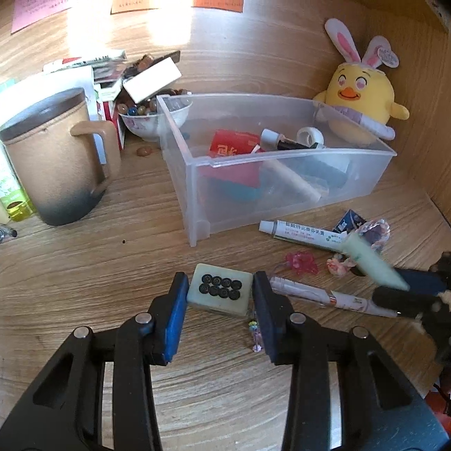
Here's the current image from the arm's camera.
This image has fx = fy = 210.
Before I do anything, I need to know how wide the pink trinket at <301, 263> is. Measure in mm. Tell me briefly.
19 millimeters
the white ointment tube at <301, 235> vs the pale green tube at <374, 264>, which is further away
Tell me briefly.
Probably the white ointment tube.
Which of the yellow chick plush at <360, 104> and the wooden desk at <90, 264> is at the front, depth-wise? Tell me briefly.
Going with the wooden desk.
